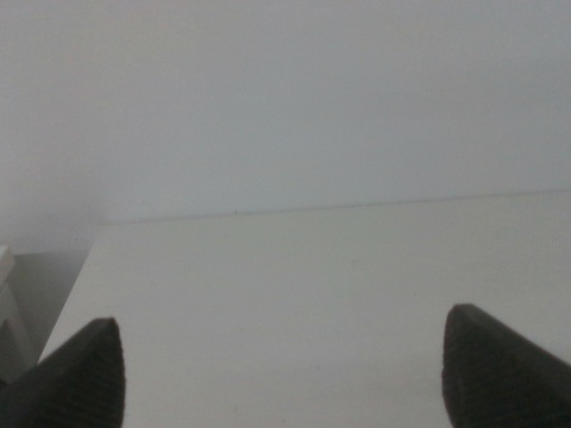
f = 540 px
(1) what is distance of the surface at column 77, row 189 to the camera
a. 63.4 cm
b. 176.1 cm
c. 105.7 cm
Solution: a
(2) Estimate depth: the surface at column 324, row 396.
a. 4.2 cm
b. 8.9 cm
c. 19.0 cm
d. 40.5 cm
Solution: d
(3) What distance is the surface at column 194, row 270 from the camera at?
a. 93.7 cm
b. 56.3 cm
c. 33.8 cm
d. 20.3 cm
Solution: b
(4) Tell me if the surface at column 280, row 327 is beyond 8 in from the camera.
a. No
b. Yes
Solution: b
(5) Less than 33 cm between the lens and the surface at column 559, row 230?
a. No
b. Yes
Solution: a
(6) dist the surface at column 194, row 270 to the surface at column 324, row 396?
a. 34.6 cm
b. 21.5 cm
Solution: b
